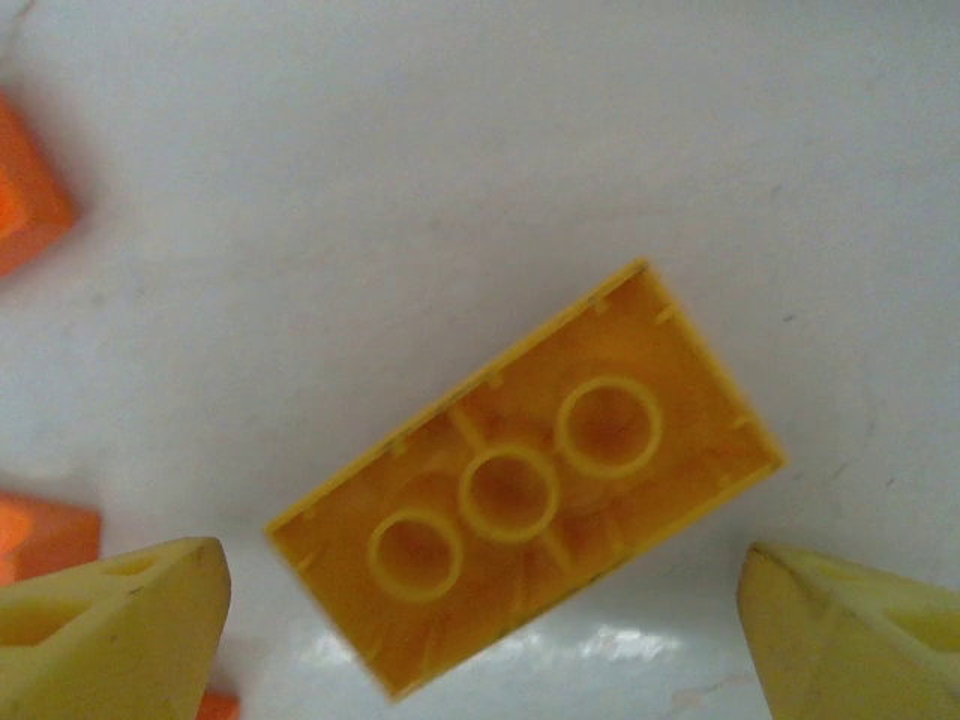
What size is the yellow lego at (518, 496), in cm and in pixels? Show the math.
Physical size ≈ 6.3 cm
Edges: (337, 624), (713, 360)
Size in pixels = √((713 − 337)² + (624 − 360)²) = 459 px
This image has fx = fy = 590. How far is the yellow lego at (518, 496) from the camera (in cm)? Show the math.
Distance from the camera = focal length × physical size ÷ size in pixels = 590 × 6.3 ÷ 459 = 8.1 cm
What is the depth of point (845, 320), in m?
0.089
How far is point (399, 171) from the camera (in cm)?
9.6
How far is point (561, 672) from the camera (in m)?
0.103
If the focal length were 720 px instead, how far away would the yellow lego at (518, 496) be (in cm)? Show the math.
Distance from the camera = focal length × physical size ÷ size in pixels = 720 × 6.3 ÷ 459 = 9.9 cm
